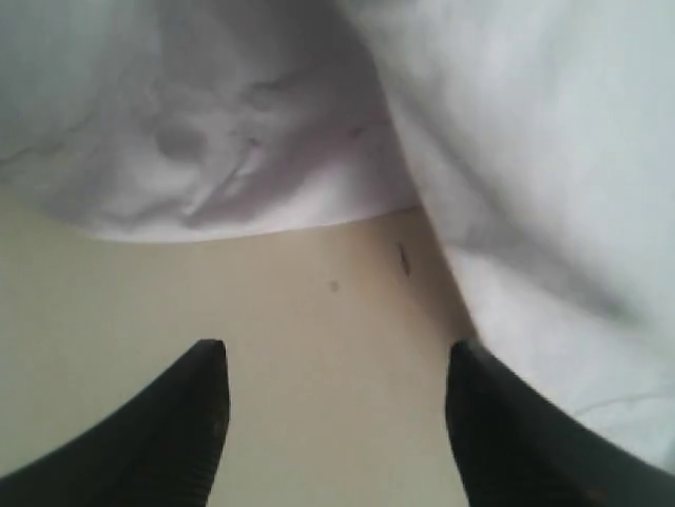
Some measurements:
I want to know how far point [382, 380] is from point [161, 407]. I need it in centimeters.
=> Point [161, 407] lies at a distance from point [382, 380] of about 12.7 cm.
Is point [161, 407] or is point [92, 336] the farther one from the camera?
=> Of the two, point [161, 407] and point [92, 336], the farther is point [92, 336].
What's the distance to point [382, 380] from the camera position, in centimeters?
=> Measured from the camera, point [382, 380] is 20.0 cm away.
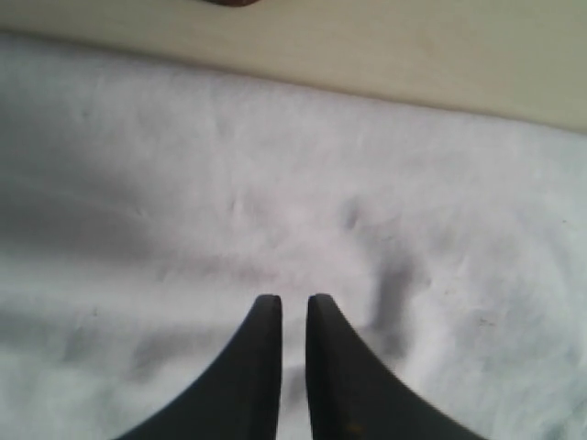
I want to know how far point [252, 278] is from point [442, 268]. I need it in centimeters.
=> Point [442, 268] lies at a distance from point [252, 278] of about 7.1 cm.
What's the distance to point [442, 268] from the camera position, in centimeters?
=> Measured from the camera, point [442, 268] is 16.9 cm away.
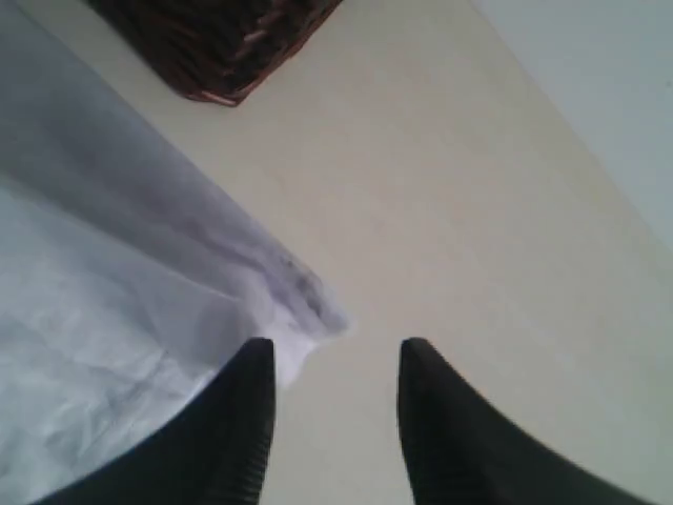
I want to know how far point [628, 184] is from point [521, 121]. I need it in centimeters.
=> Point [521, 121] lies at a distance from point [628, 184] of about 11.3 cm.
What's the distance to point [183, 167] from the camera position, in centimeters?
=> Measured from the camera, point [183, 167] is 25.6 cm away.
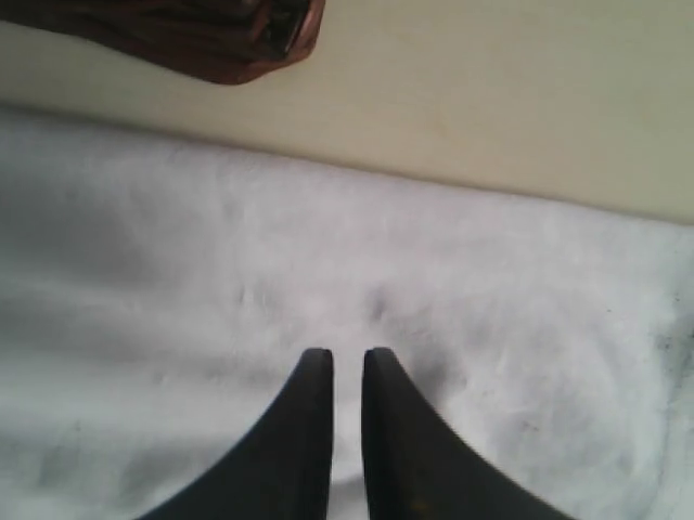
I want to know how far point [279, 169] is from point [472, 294]. I need it in centimeters.
=> Point [472, 294] lies at a distance from point [279, 169] of about 7.6 cm.
What's the distance to point [279, 169] from the camera position, in centimeters?
=> Measured from the camera, point [279, 169] is 17.3 cm away.
